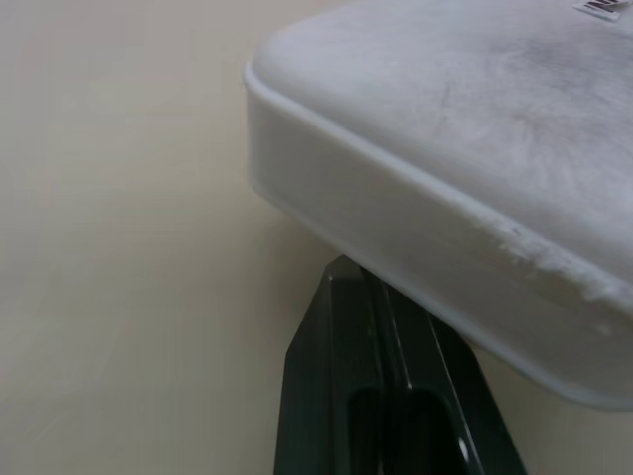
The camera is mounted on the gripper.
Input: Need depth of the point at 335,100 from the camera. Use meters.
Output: 0.060m
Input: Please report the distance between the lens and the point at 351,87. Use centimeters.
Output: 6.1cm
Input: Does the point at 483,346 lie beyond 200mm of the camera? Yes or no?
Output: no
